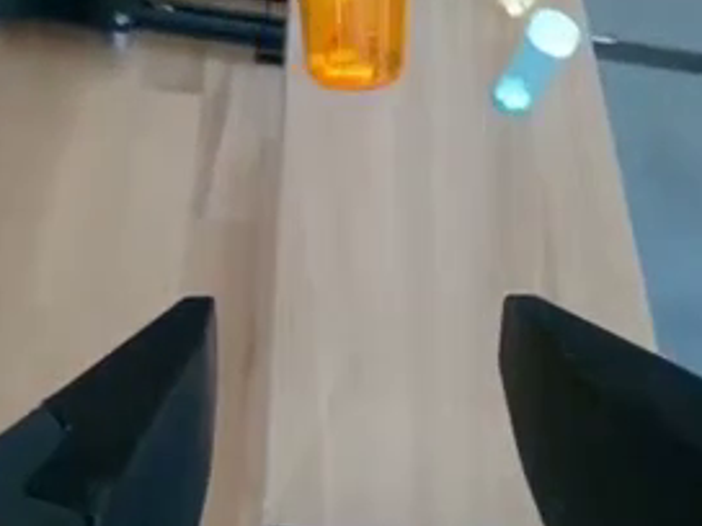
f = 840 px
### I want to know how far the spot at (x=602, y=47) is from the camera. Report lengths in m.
2.062 m.

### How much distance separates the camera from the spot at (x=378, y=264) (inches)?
16.6 in.

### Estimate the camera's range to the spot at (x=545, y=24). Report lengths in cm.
45.5 cm.

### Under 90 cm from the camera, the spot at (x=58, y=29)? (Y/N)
Y.

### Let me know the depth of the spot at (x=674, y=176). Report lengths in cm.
190.1 cm.

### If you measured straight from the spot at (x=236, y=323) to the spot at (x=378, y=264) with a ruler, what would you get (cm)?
15.6 cm.

